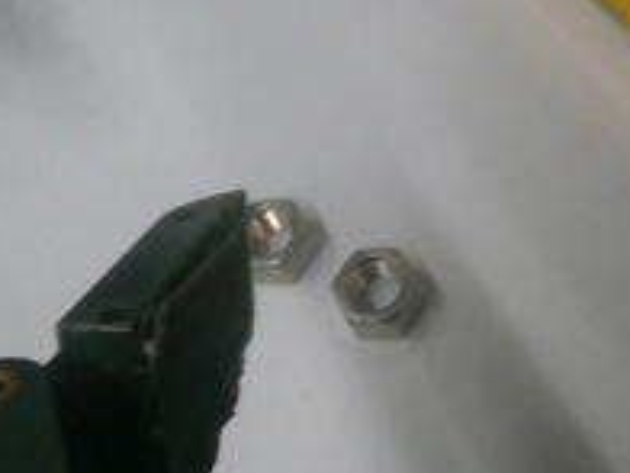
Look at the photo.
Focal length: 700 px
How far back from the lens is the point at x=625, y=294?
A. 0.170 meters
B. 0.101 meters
A
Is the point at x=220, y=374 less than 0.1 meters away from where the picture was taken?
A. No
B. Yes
B
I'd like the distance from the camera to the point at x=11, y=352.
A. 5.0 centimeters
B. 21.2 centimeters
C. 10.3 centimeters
B
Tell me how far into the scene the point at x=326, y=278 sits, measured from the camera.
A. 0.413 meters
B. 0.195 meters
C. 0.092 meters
B
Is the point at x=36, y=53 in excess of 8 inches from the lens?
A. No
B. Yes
B
